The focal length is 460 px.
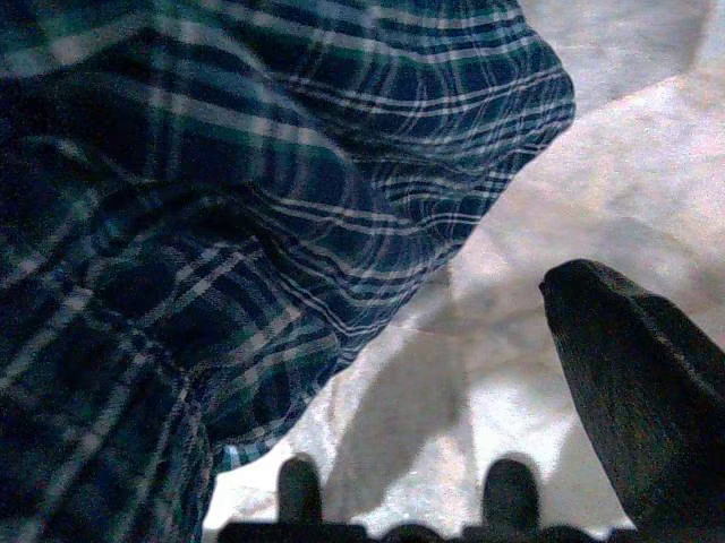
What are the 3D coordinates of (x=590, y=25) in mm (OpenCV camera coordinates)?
(334, -351, 669)

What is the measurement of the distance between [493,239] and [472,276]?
0.061 metres

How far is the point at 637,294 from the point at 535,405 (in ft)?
1.855

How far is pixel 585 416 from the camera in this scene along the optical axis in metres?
0.088

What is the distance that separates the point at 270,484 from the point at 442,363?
0.318 m

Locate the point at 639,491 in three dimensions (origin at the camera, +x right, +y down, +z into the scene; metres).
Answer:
(0.042, 0.034, 0.070)

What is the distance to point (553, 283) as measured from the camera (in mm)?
100

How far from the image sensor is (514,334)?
24.20 inches

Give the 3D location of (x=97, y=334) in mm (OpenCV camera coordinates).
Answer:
(-44, 11, 76)

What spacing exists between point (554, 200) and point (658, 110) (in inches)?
7.05

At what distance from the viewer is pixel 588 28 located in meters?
0.670

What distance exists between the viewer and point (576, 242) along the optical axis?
616mm

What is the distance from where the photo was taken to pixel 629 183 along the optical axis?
0.611 m

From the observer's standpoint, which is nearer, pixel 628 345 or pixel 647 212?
pixel 628 345

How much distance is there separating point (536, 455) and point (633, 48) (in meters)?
0.571

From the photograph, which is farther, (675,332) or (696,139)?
(696,139)

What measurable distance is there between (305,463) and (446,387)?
0.236 meters

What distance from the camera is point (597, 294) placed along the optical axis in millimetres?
84

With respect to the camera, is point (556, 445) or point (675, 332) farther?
point (556, 445)

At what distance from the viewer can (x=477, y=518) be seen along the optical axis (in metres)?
0.578

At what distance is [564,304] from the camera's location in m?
0.095
